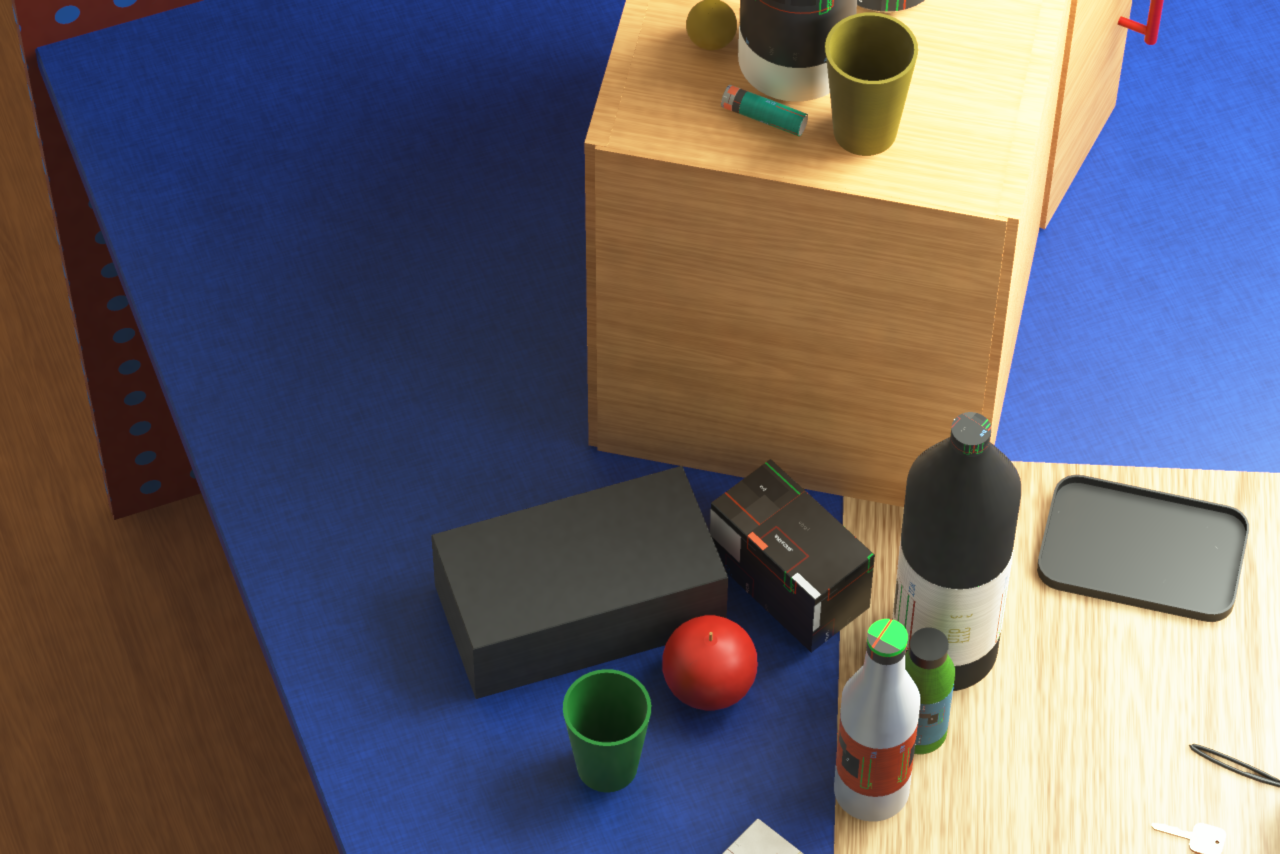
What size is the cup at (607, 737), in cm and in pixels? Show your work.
Physical size ≈ 10.0 cm
Opposite edges: (607, 669), (607, 791)
Size in the image = 791 − 669 = 122 px
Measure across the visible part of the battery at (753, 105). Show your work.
Physical size ≈ 6.8 cm
Opposite edges: (723, 94), (805, 126)
Size in the image = √((805 − 723)² + (126 − 94)²) = 88 px
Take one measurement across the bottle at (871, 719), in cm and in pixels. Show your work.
Physical size ≈ 5.9 cm
Opposite edges: (840, 716), (917, 724)
Size in the image = √((917 − 840)² + (724 − 716)²) = 77 px
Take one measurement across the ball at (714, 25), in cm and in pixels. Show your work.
Physical size ≈ 3.8 cm
Opposite edges: (686, 25), (736, 25)
Size in the image = 736 − 686 = 50 px
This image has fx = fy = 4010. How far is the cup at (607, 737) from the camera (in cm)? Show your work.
Distance from the camera = focal length × physical size / size in the image = 4010 × 10.0 / 122 = 328.7 cm
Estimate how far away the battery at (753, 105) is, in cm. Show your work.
Distance from the camera = focal length × physical size / size in the image = 4010 × 6.8 / 88 = 309.9 cm
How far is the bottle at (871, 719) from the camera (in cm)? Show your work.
Distance from the camera = focal length × physical size / size in the image = 4010 × 5.9 / 77 = 307.3 cm
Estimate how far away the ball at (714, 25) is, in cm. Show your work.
Distance from the camera = focal length × physical size / size in the image = 4010 × 3.8 / 50 = 304.8 cm
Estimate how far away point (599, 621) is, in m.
3.19
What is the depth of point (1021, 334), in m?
3.43
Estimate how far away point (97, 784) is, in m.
4.06
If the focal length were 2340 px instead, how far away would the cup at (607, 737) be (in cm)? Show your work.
Distance from the camera = focal length × physical size / size in the image = 2340 × 10.0 / 122 = 191.8 cm
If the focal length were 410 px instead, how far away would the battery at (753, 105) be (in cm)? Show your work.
Distance from the camera = focal length × physical size / size in the image = 410 × 6.8 / 88 = 31.7 cm
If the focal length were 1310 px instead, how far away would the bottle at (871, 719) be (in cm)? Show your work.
Distance from the camera = focal length × physical size / size in the image = 1310 × 5.9 / 77 = 100.4 cm
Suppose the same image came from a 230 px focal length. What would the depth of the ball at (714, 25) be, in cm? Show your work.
Distance from the camera = focal length × physical size / size in the image = 230 × 3.8 / 50 = 17.5 cm
